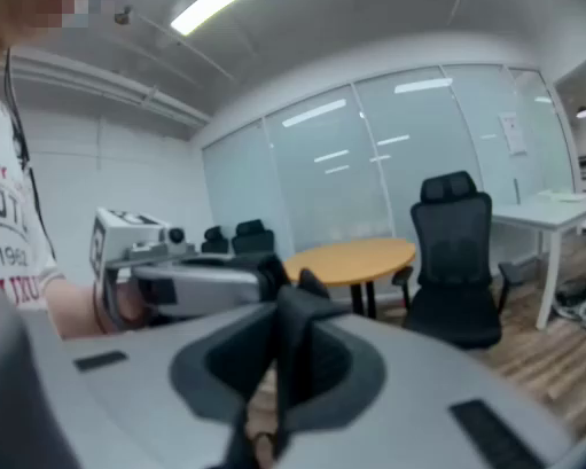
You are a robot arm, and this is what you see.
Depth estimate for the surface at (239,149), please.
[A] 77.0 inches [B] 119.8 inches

[A]

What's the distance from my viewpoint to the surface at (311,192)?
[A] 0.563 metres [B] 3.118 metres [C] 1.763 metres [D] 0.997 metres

[C]

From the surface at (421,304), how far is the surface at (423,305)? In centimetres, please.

1.7 centimetres.

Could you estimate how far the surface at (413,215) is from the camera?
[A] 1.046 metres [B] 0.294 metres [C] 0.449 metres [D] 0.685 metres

[A]

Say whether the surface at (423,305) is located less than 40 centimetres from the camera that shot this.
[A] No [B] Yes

[A]

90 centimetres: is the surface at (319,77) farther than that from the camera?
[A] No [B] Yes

[B]

